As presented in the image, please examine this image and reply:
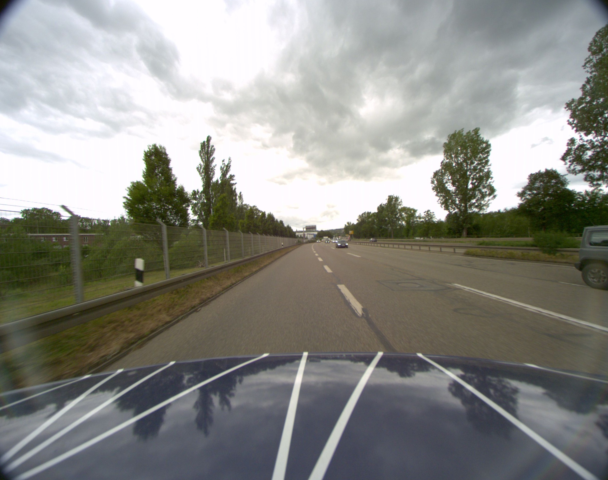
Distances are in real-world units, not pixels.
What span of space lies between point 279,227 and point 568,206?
43.7 metres

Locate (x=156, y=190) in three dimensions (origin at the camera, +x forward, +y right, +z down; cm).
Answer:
(1014, -672, -222)

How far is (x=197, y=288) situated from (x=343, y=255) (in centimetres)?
1374

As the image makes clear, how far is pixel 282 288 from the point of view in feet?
25.8

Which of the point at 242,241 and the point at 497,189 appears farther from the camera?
the point at 497,189

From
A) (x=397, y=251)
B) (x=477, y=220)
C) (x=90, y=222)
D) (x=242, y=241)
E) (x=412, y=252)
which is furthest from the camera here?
(x=477, y=220)

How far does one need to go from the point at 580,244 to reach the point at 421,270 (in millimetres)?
4695

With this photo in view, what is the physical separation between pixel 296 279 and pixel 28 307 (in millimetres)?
16144

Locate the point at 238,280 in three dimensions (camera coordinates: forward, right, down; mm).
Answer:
(9135, -2726, 1660)

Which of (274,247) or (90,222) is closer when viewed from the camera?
(90,222)

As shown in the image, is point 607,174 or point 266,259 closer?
point 266,259

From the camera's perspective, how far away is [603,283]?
5.66 metres

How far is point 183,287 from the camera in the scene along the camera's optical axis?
5892 millimetres

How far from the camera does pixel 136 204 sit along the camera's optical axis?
9928 millimetres

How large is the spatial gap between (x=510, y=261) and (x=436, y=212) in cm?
6372

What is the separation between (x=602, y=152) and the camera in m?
23.9

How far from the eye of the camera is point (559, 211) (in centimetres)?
3498

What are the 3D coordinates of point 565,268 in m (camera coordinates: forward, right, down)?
(6.54, 7.80, 0.85)

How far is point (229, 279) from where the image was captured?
369 inches

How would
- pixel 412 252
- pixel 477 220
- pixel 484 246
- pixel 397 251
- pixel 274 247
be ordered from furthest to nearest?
1. pixel 477 220
2. pixel 274 247
3. pixel 397 251
4. pixel 412 252
5. pixel 484 246

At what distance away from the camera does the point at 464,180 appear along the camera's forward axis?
44.0 m

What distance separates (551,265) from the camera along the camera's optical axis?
694 centimetres

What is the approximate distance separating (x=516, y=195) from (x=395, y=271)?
3968 cm
